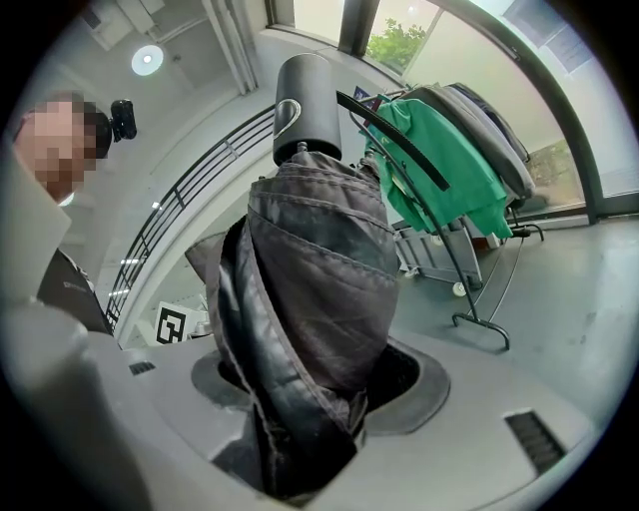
shallower of point (407, 204) and the black coat rack located at (457, 267) = black coat rack located at (457, 267)
estimated 3D distance, point (407, 204) to the green jacket located at (444, 161) (m) = 0.334
farther from camera (the green jacket located at (444, 161) vs the folded black umbrella located at (311, 300)) = green jacket
farther object (point (409, 176) | point (441, 162)) = point (409, 176)
camera depth of point (225, 183) (m) = 1.858
dist the black coat rack located at (457, 267) to the folded black umbrella located at (311, 300) (m) = 0.869
lens-to-point (382, 281) distance (m) = 0.077
distance between point (382, 281) and point (284, 318) (m) = 0.056
